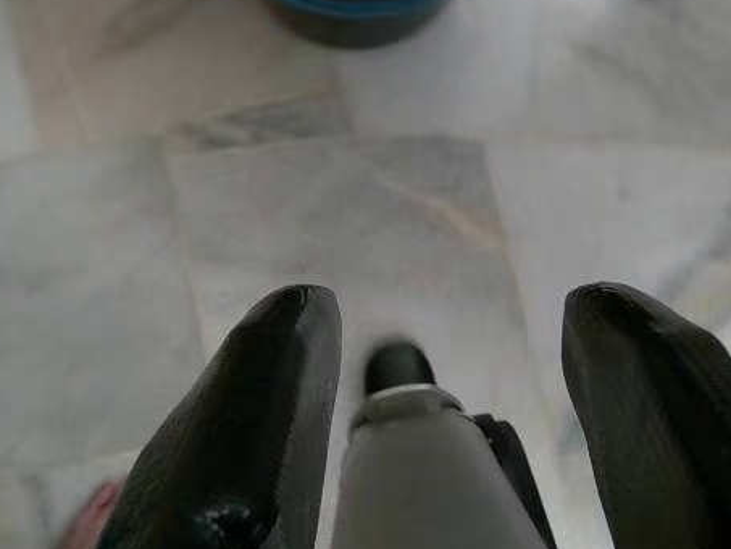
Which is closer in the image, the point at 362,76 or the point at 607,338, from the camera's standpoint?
the point at 607,338

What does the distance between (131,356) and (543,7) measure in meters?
0.558

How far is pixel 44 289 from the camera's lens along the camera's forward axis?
0.690 m

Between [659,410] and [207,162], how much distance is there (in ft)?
2.155

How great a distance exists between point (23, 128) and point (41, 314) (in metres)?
0.194

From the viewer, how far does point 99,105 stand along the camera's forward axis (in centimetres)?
69.0

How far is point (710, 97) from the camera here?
2.160 feet

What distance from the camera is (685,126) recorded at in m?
0.658

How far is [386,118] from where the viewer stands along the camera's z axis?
26.41 inches

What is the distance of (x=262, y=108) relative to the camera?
26.70 inches

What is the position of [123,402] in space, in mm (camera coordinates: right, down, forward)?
(-245, 130, 683)

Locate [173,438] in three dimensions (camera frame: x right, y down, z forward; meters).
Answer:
(-0.019, 0.016, 0.065)

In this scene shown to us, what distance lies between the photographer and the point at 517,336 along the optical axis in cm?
65.7

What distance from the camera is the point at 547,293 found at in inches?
25.86

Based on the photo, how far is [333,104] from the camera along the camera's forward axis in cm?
67.4

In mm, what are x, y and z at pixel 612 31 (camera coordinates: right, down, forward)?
(259, -255, 665)

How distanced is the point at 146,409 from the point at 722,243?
614mm

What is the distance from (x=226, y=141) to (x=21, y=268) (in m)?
0.249

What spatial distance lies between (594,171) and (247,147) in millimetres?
358

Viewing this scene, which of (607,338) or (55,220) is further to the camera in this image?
(55,220)
